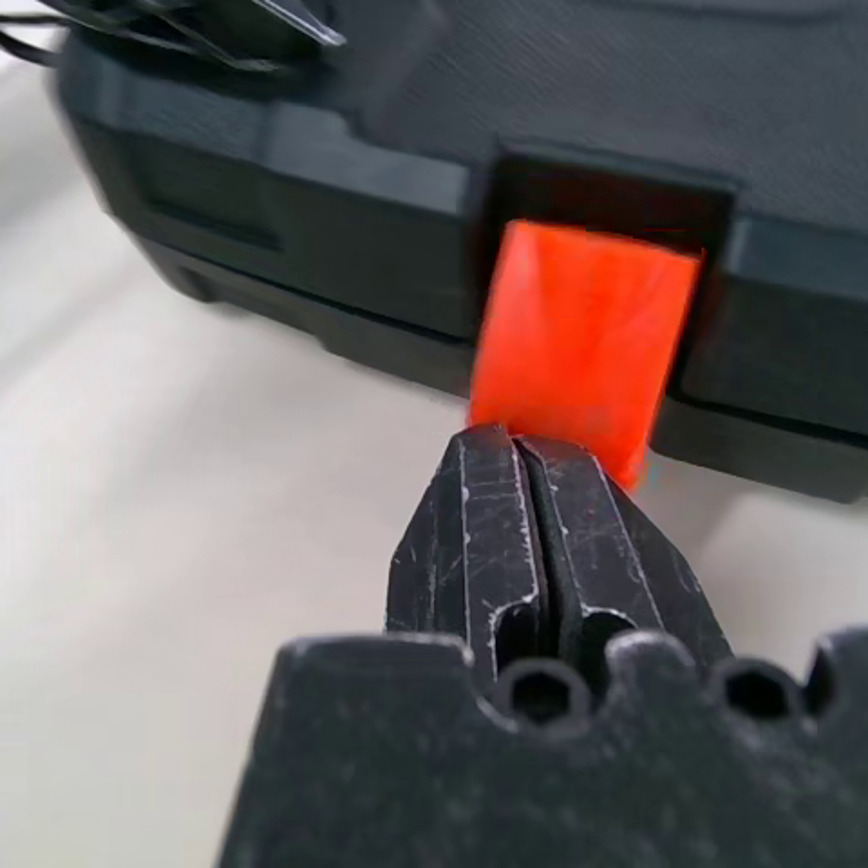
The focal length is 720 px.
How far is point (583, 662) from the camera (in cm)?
6.6
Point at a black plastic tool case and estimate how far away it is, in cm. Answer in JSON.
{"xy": [850, 152], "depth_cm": 9.8}
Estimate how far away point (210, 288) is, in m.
0.17
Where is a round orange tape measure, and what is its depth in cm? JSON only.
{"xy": [588, 306], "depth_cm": 9.8}
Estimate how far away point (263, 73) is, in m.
0.12
